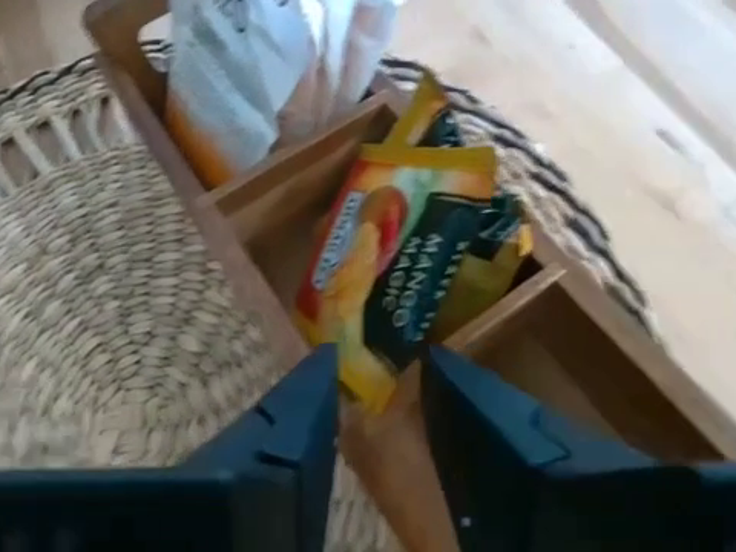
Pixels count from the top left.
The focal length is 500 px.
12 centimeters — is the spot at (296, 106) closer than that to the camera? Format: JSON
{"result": false}
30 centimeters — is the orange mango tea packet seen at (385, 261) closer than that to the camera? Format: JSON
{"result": true}
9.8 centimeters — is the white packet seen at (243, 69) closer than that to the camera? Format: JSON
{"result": false}
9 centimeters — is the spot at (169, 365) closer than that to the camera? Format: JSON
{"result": false}
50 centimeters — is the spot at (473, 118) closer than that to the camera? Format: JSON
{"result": true}
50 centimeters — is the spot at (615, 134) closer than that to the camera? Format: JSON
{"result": true}
